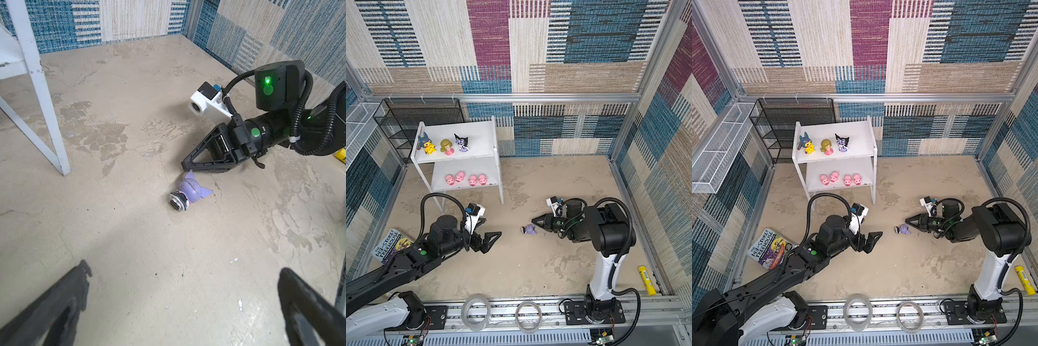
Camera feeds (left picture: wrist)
Figure out whether the fallen purple toy at 189,193 lies left or right of the hand. right
Along the gripper's pointing direction, would the fallen purple toy at 189,193 lie beyond a 4 in advance? yes
